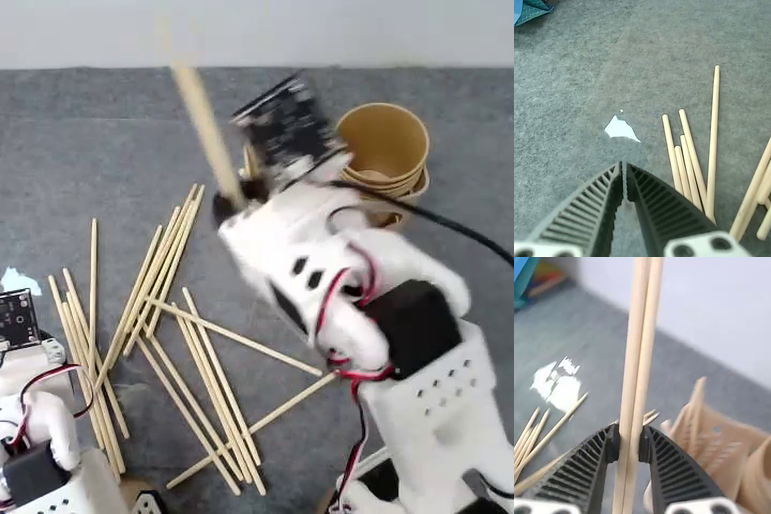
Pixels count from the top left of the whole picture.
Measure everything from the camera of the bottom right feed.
the camera and pixel (700, 266) less than 0.2 m apart?
Answer:
no
What's the camera depth reading for pixel (668, 421), in m?
Answer:
0.359
Distance, pixel (518, 398) to pixel (622, 464), in m?
Answer:
0.329
